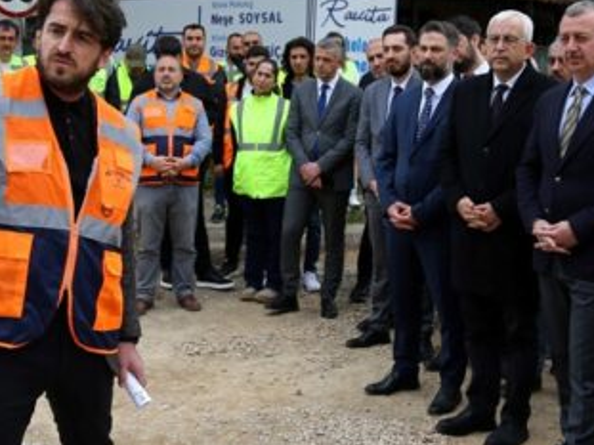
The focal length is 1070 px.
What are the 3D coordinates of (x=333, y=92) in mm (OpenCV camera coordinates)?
(259, -932, 7679)

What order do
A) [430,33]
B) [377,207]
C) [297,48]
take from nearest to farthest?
[430,33] → [377,207] → [297,48]

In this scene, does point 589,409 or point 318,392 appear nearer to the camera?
point 589,409

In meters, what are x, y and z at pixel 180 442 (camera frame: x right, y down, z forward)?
(-0.57, 1.07, 5.20)

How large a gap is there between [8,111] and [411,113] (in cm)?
326

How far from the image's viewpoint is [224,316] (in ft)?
25.5

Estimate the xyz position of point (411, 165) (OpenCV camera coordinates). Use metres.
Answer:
(0.62, -0.31, 5.79)

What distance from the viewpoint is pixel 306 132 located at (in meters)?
7.79

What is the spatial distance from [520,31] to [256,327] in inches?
129

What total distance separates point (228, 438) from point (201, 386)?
34.3 inches

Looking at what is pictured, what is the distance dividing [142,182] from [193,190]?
0.40 metres

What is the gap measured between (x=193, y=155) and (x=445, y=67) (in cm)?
257

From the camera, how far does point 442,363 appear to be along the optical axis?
567 cm

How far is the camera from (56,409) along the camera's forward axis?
313cm

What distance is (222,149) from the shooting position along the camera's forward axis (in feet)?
29.1

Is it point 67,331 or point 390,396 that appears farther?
point 390,396

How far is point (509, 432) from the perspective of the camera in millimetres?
5053

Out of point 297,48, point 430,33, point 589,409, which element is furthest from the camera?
point 297,48

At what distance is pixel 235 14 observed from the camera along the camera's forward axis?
12.8 meters

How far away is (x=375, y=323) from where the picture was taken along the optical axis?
702 cm

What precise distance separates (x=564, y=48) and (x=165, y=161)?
3.85m

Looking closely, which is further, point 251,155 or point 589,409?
point 251,155

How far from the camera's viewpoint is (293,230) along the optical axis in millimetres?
7897
